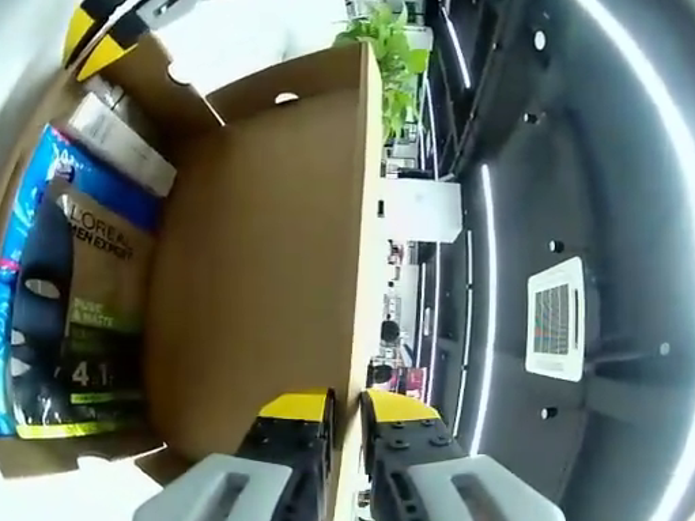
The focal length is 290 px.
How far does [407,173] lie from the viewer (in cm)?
597.3

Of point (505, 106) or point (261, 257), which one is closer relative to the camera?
point (261, 257)

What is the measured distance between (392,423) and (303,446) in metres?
0.029

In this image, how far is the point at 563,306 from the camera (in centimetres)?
186.9

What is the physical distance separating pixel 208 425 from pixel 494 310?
4.042m

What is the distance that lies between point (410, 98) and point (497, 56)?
4.118 metres

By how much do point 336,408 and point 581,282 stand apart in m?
2.400

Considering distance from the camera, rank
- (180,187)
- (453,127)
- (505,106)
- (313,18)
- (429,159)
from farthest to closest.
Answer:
(429,159)
(453,127)
(505,106)
(313,18)
(180,187)

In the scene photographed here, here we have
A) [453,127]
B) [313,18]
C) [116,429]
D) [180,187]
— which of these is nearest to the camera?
[116,429]

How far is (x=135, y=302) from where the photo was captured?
0.179 meters

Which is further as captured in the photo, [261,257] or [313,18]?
[313,18]

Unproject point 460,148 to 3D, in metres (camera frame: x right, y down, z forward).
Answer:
(2.189, -2.139, 4.935)

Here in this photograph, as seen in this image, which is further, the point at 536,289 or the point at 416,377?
the point at 416,377

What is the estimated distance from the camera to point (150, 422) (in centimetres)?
16.9

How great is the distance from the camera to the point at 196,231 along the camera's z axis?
195 millimetres

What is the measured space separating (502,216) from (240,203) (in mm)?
4000

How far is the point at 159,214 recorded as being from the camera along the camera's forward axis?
8.39 inches

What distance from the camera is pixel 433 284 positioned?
5975 mm

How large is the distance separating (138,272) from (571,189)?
2.928 metres

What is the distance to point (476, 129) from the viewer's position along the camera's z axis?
13.869 ft

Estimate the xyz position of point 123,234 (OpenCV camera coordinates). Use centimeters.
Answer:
(-16.9, -2.0, 16.8)

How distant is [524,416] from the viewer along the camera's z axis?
2286mm

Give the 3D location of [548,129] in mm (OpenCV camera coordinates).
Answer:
(2140, -1369, 2242)
